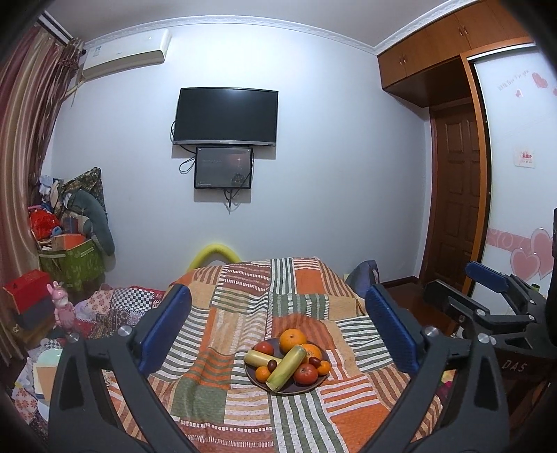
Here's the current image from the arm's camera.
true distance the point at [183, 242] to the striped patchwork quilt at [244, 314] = 1.0 m
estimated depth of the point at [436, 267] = 1.8 m
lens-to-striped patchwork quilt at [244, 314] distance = 0.6 m
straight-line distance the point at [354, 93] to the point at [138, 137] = 1.8 m
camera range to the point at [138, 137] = 1.2 m
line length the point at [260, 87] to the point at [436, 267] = 2.4 m
